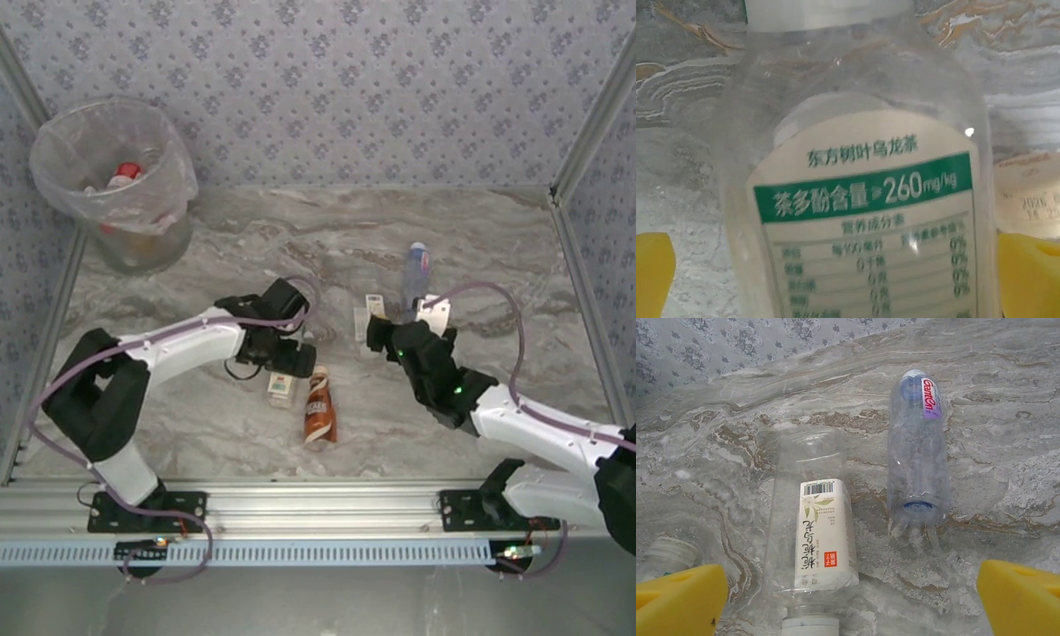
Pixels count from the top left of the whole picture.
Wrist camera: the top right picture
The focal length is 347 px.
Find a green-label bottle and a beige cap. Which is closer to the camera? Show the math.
Green-label bottle: pixel (858, 131), depth: about 5.8 cm
Beige cap: pixel (1048, 193), depth: about 10.1 cm
Depths: 5.8 < 10.1
Closer: green-label bottle
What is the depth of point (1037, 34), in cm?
12.1
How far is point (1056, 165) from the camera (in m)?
0.108
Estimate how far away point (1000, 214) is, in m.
0.112
